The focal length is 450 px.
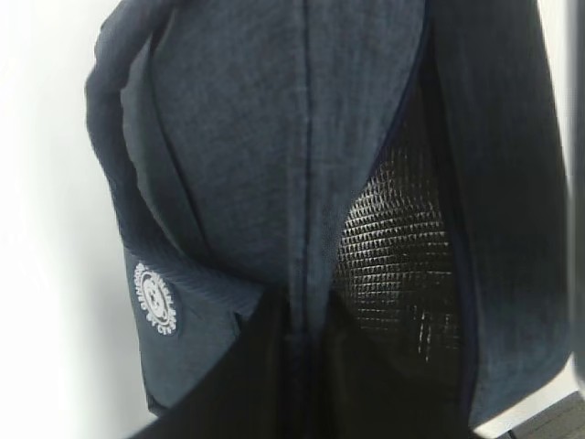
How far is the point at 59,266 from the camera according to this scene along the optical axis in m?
0.271

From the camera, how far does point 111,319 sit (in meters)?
0.278

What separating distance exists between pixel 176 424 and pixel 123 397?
24.5 centimetres

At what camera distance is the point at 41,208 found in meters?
0.270

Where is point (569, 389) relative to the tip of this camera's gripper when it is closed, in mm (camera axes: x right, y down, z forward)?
(249, 132, 291)

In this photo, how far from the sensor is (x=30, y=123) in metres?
0.271

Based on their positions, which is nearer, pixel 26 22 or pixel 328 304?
pixel 328 304

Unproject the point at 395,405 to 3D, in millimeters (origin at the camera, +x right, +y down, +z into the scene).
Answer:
(16, 31, 70)

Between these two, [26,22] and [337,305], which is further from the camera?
[26,22]

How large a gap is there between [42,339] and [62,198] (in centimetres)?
8.3

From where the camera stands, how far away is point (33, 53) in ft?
0.904

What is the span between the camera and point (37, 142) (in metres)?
0.272

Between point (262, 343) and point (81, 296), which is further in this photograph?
point (81, 296)

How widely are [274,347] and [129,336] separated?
22.0cm

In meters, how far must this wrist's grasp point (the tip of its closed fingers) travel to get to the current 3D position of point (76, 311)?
0.203

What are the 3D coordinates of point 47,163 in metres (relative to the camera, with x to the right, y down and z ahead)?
(-0.147, -0.025, 0.273)

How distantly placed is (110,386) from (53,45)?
0.212 meters

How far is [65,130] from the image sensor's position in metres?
0.278

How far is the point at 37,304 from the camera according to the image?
0.265 meters

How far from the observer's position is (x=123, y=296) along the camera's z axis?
0.925ft

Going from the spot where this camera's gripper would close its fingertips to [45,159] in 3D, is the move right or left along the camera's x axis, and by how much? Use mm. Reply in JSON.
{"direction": "left", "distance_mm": 151}

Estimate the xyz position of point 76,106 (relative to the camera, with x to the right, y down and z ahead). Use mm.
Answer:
(-134, -61, 282)

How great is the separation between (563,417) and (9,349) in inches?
17.51

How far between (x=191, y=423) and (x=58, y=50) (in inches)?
11.11

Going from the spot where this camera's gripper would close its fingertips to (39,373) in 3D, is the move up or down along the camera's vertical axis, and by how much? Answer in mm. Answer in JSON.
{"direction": "down", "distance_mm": 62}
